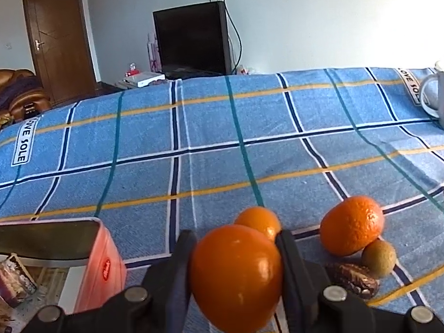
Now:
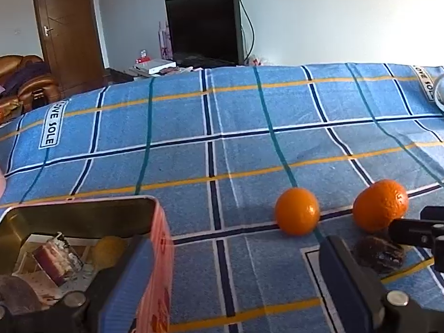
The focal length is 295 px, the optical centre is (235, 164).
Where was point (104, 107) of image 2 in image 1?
[73, 123]
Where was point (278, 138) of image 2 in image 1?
[248, 151]
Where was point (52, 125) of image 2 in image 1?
[24, 142]
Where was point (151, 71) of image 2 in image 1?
[140, 84]
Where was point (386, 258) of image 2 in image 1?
[355, 288]
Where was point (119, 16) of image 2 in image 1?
[110, 29]
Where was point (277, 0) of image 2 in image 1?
[263, 8]
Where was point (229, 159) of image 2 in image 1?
[194, 176]
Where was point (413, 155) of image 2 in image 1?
[396, 165]
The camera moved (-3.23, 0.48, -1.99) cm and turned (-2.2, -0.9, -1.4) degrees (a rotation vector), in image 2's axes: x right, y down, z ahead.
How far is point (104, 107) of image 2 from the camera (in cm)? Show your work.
In image 1: (73, 123)
Lens distortion: too large to triangulate
Estimated depth ≈ 38.6 cm
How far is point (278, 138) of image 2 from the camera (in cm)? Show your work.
In image 1: (248, 151)
Lens distortion: small
With the camera's turn undone = (248, 151) rotated by (2.2, 0.9, 1.4) degrees = (253, 140)
Parallax in x = 253 − 278 = -25 px
Pixels from centre = 253 − 235 = 18 px
Depth = (focal length × move right − pixels from centre × move ahead) ÷ parallax = (295 × (-3.23) − 18 × (-1.99)) ÷ (-25) = (-952.85 − (-35.82)) ÷ (-25) = -917.03 ÷ (-25) = 36.7 cm
